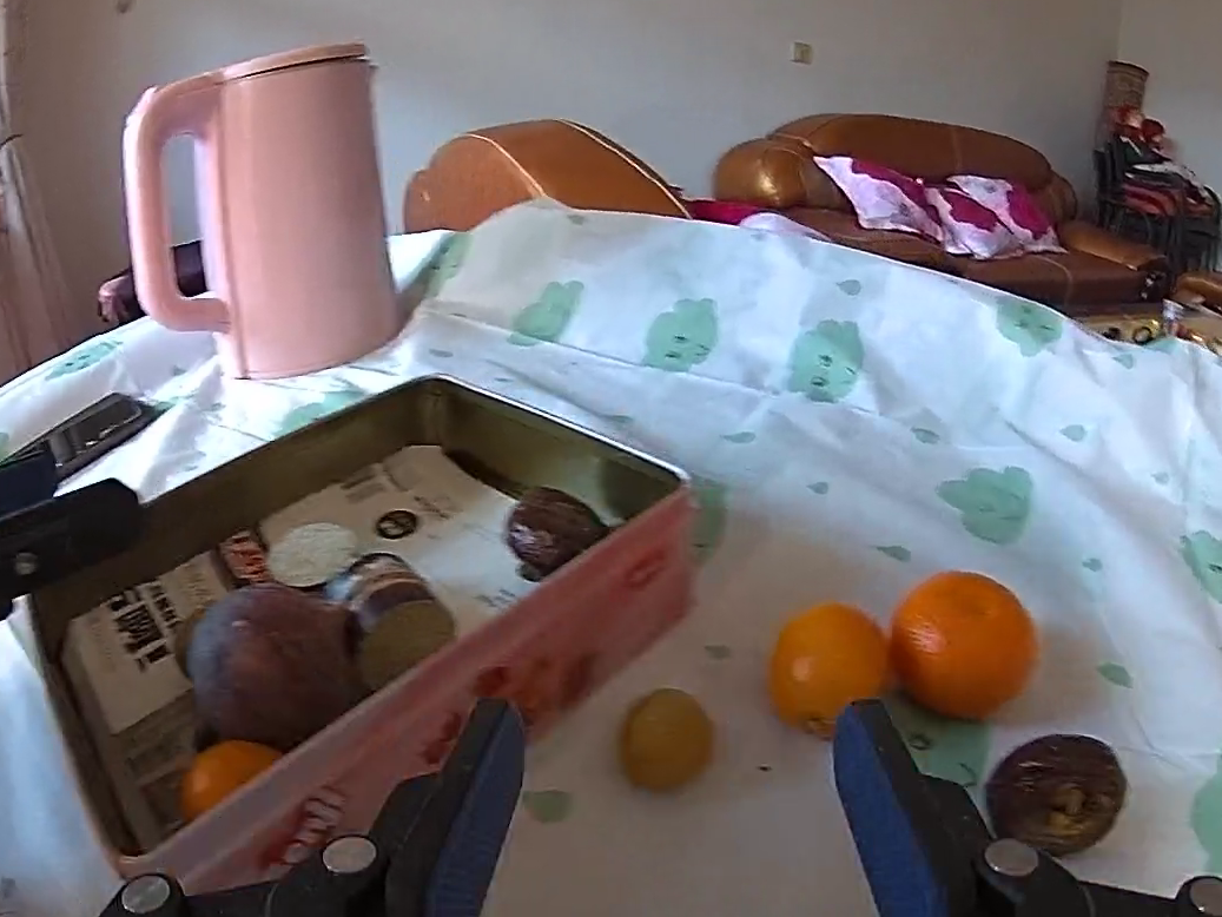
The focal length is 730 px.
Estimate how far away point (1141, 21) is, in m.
2.951
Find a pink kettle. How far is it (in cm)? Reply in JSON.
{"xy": [296, 261], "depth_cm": 39.5}
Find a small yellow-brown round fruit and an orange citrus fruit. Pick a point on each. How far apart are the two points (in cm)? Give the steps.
Small yellow-brown round fruit: pixel (668, 729), depth ≈ 18.3 cm
Orange citrus fruit: pixel (224, 766), depth ≈ 14.8 cm
Offset across the image ≈ 11.1 cm
Depth offset = 18.3 − 14.8 = 3.5 cm
Straight-line distance = √(offset across the image² + depth offset²) = √(11.1² + 3.5²) = 11.6 cm
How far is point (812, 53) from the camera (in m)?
2.504
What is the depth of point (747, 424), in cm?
36.4
